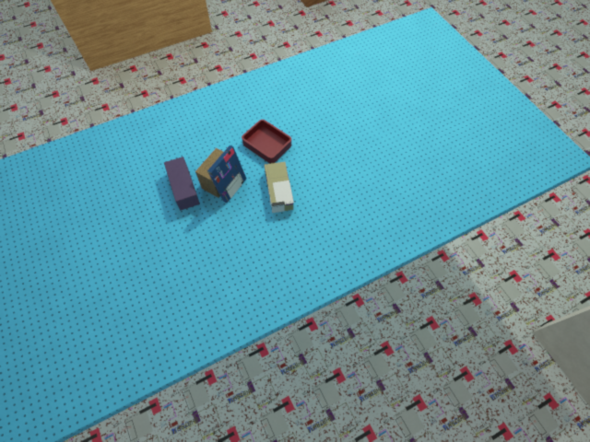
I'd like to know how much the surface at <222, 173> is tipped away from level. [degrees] ~78 degrees
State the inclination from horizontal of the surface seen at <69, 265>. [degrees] ~0 degrees
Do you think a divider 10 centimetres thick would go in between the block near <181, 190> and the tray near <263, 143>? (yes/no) yes
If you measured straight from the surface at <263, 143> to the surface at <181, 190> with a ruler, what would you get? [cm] ~26 centimetres
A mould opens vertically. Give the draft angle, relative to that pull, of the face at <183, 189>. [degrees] ~90 degrees
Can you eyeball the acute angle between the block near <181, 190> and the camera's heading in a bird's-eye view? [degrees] ~22 degrees
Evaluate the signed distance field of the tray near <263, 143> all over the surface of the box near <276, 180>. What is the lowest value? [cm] ~2 centimetres
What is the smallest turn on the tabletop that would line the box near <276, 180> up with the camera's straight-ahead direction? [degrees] ~11 degrees
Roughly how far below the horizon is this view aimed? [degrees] ~62 degrees
